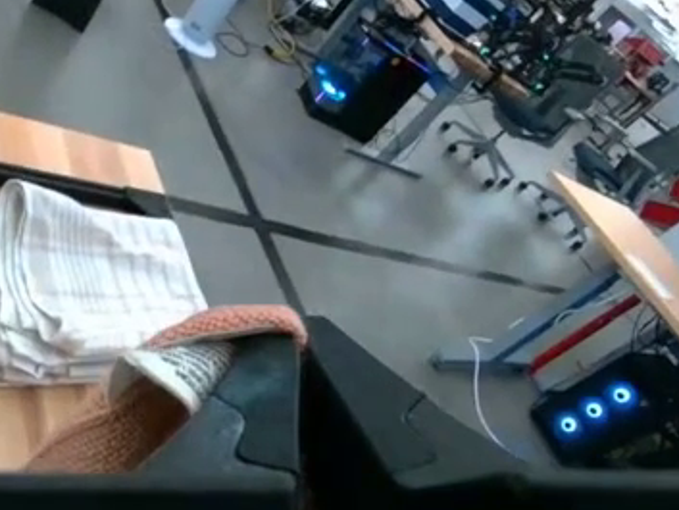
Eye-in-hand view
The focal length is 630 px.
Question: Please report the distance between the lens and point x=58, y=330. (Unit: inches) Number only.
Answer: 20.1

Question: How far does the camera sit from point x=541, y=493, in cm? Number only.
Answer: 4.0

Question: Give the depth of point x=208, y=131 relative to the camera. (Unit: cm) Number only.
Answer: 265.3

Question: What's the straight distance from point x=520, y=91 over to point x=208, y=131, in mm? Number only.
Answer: 1944

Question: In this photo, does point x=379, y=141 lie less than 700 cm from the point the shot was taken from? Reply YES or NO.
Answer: YES.

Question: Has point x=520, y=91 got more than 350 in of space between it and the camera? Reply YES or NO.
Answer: NO.

